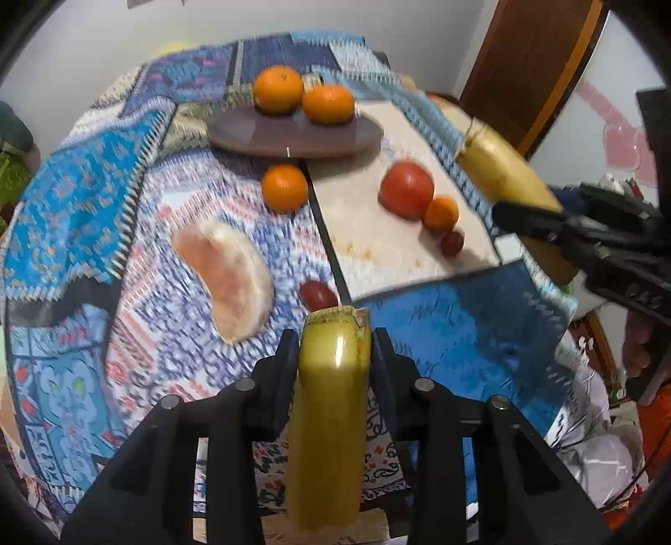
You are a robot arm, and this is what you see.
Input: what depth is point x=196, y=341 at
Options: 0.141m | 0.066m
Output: 0.141m
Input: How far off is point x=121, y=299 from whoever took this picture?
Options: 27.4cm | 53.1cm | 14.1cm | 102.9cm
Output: 14.1cm
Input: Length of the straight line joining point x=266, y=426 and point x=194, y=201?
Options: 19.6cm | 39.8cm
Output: 19.6cm
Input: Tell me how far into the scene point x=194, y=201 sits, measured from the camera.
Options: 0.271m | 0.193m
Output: 0.193m
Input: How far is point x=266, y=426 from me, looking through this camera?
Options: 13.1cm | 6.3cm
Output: 6.3cm
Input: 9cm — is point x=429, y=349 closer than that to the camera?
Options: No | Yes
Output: No
